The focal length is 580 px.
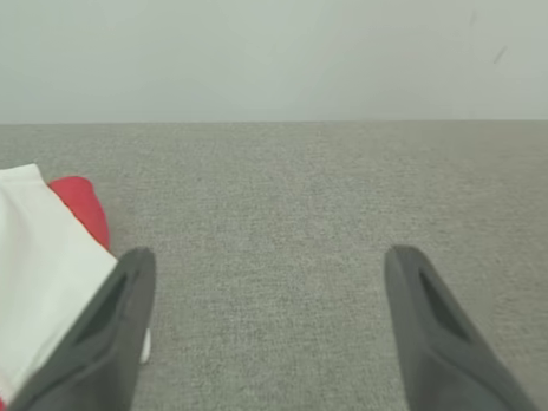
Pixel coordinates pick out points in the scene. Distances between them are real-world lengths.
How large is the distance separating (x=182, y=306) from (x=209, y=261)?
0.090 ft

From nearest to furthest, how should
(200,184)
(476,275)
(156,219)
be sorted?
1. (476,275)
2. (156,219)
3. (200,184)

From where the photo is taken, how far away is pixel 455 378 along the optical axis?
0.256 feet

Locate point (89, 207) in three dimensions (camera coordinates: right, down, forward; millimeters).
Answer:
(-76, 1, 234)

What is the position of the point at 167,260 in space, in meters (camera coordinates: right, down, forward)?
(-0.043, 0.022, 0.231)

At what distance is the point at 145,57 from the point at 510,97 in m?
0.345

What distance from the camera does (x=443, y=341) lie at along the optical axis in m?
0.084

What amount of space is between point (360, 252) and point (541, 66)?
1.333 ft

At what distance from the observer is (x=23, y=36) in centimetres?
48.6

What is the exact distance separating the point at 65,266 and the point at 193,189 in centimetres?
9.9

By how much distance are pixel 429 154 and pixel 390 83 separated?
0.225m

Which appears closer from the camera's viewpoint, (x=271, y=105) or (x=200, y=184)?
(x=200, y=184)

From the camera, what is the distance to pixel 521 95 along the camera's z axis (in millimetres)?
558

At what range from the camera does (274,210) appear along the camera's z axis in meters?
0.264

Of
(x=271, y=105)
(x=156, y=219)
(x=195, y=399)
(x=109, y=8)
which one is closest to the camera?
(x=195, y=399)

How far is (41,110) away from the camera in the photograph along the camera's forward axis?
51.6 centimetres

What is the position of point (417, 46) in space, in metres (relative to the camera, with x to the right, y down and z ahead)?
(0.130, -0.143, 0.526)

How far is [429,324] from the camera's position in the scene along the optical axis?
87mm

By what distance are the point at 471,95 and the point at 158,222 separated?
400 millimetres

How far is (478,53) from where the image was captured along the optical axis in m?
0.535

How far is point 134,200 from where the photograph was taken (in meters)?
0.273

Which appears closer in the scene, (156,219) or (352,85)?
(156,219)

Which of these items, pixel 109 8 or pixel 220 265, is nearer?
pixel 220 265
